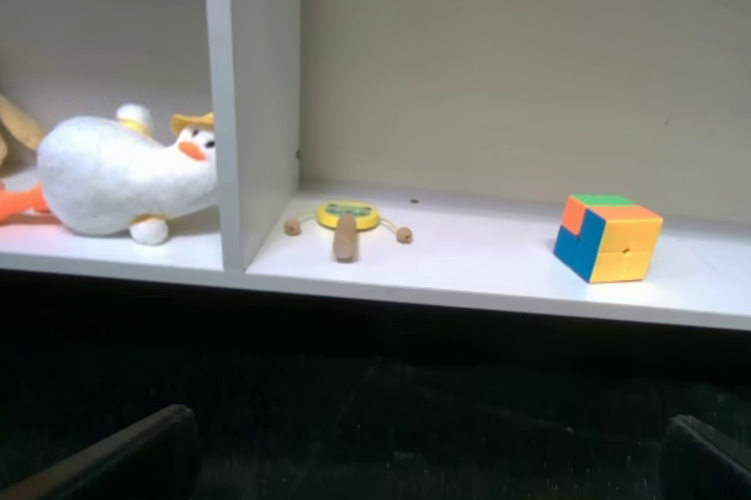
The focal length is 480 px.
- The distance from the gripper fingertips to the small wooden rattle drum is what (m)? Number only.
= 0.300
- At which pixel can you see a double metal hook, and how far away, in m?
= double metal hook not found
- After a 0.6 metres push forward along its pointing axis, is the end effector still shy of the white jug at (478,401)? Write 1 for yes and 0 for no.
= not found
